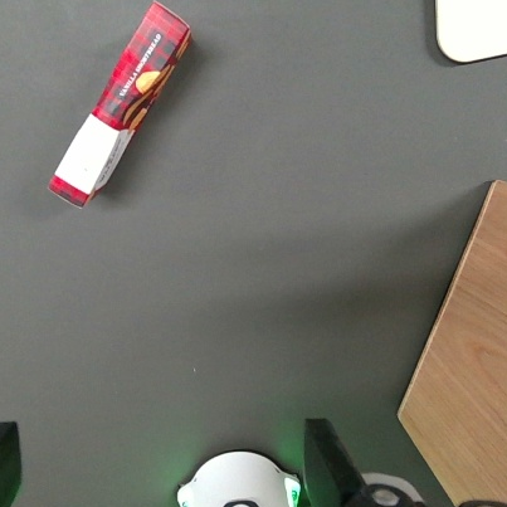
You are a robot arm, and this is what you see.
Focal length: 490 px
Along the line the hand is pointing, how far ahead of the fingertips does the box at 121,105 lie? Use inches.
13.6
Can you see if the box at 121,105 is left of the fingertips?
Yep.
